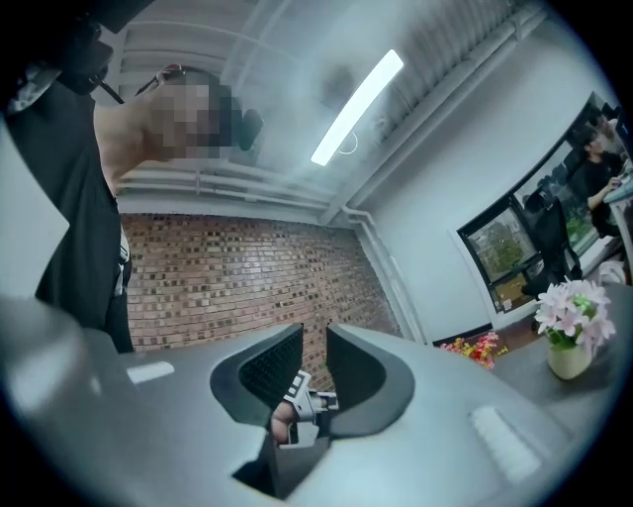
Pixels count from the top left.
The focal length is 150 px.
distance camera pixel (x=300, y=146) 1.56 m
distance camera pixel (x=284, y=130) 1.15 m
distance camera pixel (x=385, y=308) 2.03 m
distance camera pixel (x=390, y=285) 2.15 m
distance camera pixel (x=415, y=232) 1.82 m
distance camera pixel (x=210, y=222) 1.31 m
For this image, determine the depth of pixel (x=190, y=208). 1.25 m
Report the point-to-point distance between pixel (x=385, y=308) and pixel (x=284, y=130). 2.53 m
